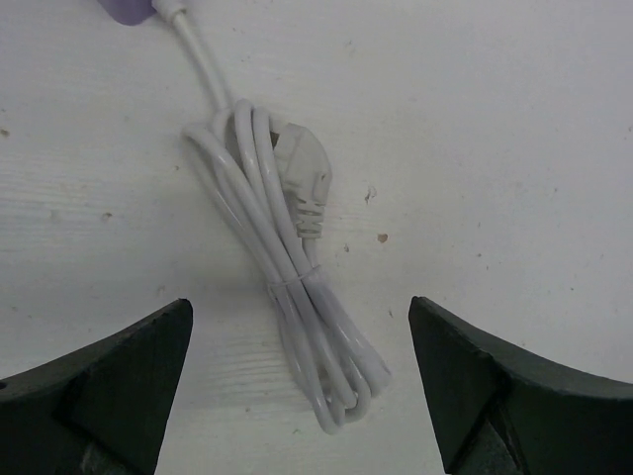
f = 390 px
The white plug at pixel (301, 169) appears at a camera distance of 19.1 centimeters.
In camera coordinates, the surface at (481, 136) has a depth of 25.5 centimeters.
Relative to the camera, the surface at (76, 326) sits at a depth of 19.2 centimeters.
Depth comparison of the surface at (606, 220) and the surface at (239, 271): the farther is the surface at (606, 220).
